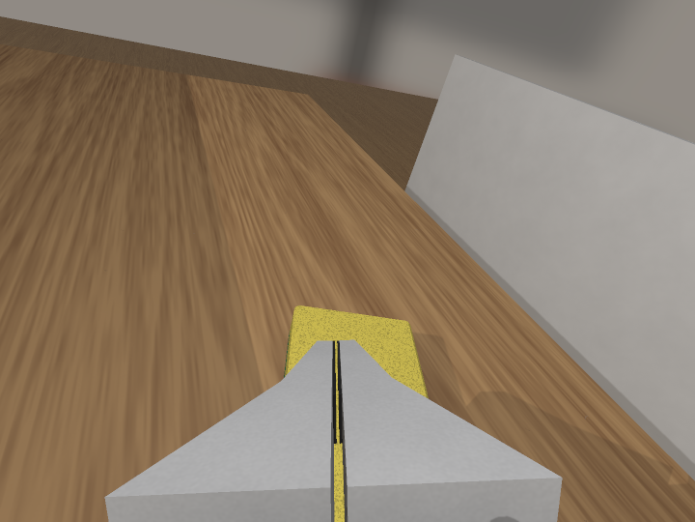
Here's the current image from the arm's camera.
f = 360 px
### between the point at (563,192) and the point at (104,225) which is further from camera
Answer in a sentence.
The point at (563,192) lies farther out.

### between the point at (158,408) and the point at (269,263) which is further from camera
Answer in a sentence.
The point at (269,263) lies farther out.

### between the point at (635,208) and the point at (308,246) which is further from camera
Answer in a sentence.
The point at (635,208) lies farther out.

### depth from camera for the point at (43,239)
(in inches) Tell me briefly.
Roughly 9.0 inches.

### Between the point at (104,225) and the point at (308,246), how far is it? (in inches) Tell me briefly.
~5.8 inches

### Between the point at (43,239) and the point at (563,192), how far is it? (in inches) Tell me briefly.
Looks like 26.3 inches.

